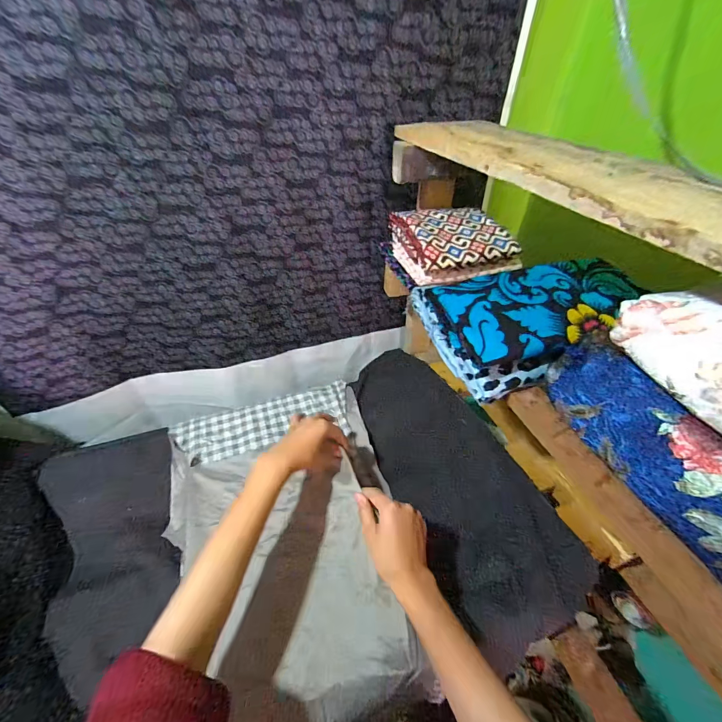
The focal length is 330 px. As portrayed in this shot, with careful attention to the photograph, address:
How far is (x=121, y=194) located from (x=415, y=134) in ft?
1.559

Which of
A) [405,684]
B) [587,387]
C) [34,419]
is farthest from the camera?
[34,419]

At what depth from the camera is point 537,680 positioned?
0.532 metres

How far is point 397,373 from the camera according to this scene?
2.415ft

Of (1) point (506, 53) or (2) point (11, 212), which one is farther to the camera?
(1) point (506, 53)

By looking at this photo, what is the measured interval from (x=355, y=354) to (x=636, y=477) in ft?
2.211

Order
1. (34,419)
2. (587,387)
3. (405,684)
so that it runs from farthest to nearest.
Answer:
(34,419) → (405,684) → (587,387)

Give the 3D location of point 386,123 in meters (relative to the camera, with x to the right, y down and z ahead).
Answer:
(0.044, -0.416, 0.579)

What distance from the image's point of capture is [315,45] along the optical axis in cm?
48.4

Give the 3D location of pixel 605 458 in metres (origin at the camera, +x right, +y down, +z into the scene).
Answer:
(0.232, 0.092, 0.314)

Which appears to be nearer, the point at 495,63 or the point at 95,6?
the point at 95,6

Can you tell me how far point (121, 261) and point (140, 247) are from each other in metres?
0.047

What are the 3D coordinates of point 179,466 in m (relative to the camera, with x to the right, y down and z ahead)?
(-0.306, 0.177, 0.556)

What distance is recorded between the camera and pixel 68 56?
420 mm

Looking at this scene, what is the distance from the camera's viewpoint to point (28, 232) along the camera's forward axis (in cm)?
52.7

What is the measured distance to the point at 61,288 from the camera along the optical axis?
591mm

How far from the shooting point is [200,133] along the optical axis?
0.505m

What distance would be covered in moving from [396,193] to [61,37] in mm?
516

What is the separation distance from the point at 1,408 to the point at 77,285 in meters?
0.312

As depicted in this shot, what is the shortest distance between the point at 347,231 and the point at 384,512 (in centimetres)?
53.7

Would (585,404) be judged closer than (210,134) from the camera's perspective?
Yes

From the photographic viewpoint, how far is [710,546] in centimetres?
24.5

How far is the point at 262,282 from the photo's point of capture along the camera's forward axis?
2.256 ft
